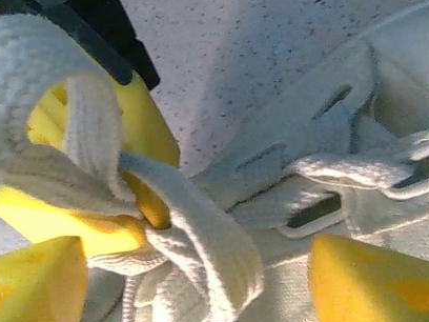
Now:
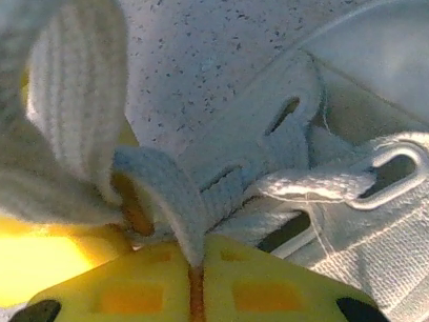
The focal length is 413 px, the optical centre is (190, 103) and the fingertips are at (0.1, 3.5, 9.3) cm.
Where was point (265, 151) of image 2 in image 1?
[309, 133]
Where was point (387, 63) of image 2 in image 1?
out of view
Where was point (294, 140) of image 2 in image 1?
[339, 126]
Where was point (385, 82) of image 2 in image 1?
out of view
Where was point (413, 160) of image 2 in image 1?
out of view
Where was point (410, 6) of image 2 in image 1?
out of view
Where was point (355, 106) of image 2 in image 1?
[407, 99]
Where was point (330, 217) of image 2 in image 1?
[361, 202]
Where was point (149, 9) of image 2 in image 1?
out of view
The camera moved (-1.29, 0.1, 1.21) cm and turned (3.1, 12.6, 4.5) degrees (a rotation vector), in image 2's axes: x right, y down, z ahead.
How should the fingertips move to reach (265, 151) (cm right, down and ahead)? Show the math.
In image 1: (309, 133)
Lens distortion: small
Corrected for the turn = (309, 133) rotated by (-3.1, -12.6, -4.5) degrees = (218, 148)
Disparity in x = 218 - 265 = -47 px
Pixels from centre = 218 - 190 = 28 px
Depth = (focal length * move right - pixels from centre * move ahead) / disparity = (413 * (-1.29) - 28 * 1.21) / (-47) = (-532.77 - 33.88) / (-47) = -566.65 / (-47) = 12.1 cm
Right of the camera = (x - centre x) * depth / focal length = (265 - 190) * 12.1 / 413 = 2.2 cm
Down from the camera = (y - centre y) * depth / focal length = (151 - 103) * 12.1 / 413 = 1.4 cm
From the fingertips = (right, down, depth) - fingertips = (2.2, 1.4, 12.1) - (0.1, 3.5, 9.3) = (2.1, -2.1, 2.8) cm
Between the fingers? no
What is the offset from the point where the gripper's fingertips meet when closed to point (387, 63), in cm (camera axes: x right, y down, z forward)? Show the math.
In image 1: out of view, so can't triangulate
Depth by eye ~ 12.1 cm
Right of the camera = (x - centre x) * depth / focal length = (387 - 190) * 12.1 / 413 = 5.8 cm
Down from the camera = (y - centre y) * depth / focal length = (63 - 103) * 12.1 / 413 = -1.2 cm
From the fingertips = (right, down, depth) - fingertips = (5.8, -1.2, 12.1) - (0.1, 3.5, 9.3) = (5.7, -4.7, 2.8) cm
Between the fingers? no
